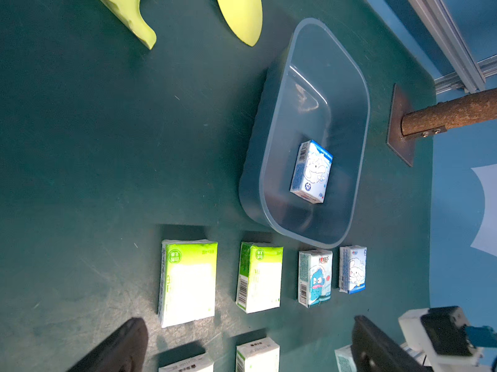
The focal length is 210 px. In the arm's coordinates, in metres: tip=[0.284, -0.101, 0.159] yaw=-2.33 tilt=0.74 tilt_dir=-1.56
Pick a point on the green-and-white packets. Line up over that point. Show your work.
Green-and-white packets: at (187, 283)
Where the gripper would land: (179, 258)
Error right in the picture ≈ 0.006 m
Error up in the picture ≈ -0.023 m
Picture right, in the arm's axes = (cos(yaw), sin(yaw)) = (cos(-2.33), sin(-2.33)) = (-0.688, -0.725)
Picture up, in the arm's axes = (-sin(yaw), cos(yaw)) = (0.725, -0.688)
Move = error right * picture right + error up * picture up = 0.006 * (-0.688, -0.725) + (-0.023) * (0.725, -0.688) = (-0.021, 0.011) m
Target = tip + move = (0.284, -0.101) + (-0.021, 0.011) = (0.263, -0.090) m
Length of the move = sqrt((-0.021)^2 + 0.011^2) = 0.024 m
Lined up before the move (within 0.02 m)? 0.024 >= 0.02, so no
